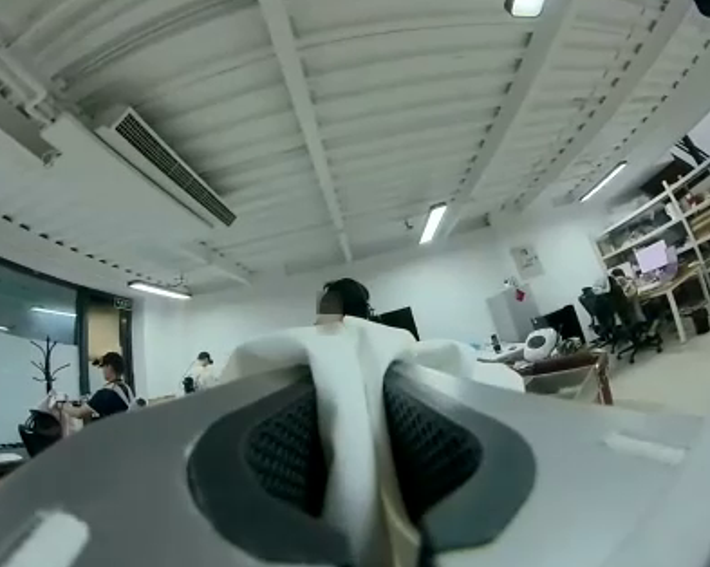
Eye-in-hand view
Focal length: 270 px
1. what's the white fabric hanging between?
the two dark gripper fingers
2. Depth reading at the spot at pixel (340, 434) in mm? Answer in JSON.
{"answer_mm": 100}
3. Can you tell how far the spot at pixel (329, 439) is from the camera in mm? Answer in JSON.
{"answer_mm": 101}
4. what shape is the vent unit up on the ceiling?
it's a long, narrow rectangle with a slatted grille.
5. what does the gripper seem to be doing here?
holding a piece of white fabric
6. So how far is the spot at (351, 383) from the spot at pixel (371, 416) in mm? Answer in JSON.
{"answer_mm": 17}
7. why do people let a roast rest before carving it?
resting helps the meat hold on to its juices when it's cut.
